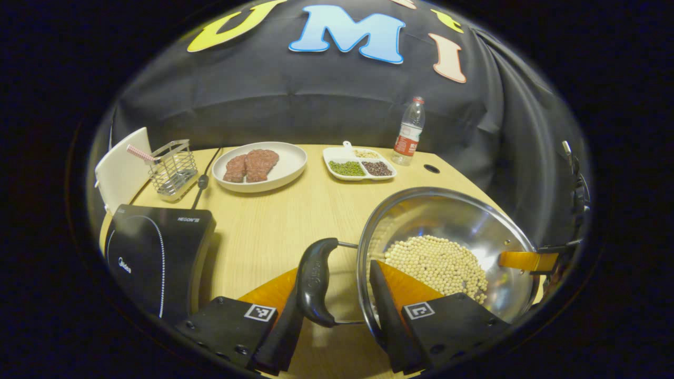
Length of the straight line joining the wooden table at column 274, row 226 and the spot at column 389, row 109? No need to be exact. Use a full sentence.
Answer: In the real scene, the wooden table at column 274, row 226 and the spot at column 389, row 109 are separated by 533 mm, point to point.
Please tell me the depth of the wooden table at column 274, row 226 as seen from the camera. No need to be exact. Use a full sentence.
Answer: Seen from the camera, the wooden table at column 274, row 226 lies at a depth of 230 mm.
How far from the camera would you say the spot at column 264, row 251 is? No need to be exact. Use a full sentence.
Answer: The estimated depth of the spot at column 264, row 251 from the camera is 191 mm.
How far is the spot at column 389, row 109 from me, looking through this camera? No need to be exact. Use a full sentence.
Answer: The spot at column 389, row 109 lies at roughly 488 mm from the camera.
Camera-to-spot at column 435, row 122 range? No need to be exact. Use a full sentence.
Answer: The camera sees the spot at column 435, row 122 at a depth of 534 mm.
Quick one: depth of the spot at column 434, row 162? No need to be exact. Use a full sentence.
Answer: The spot at column 434, row 162 appears at a camera distance of 541 mm.
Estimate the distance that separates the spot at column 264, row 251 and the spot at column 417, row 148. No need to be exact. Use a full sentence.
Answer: The real-world distance between the spot at column 264, row 251 and the spot at column 417, row 148 is approximately 660 mm.
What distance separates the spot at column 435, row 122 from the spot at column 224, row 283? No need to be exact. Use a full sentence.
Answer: The actual distance between the spot at column 435, row 122 and the spot at column 224, row 283 is close to 790 mm.
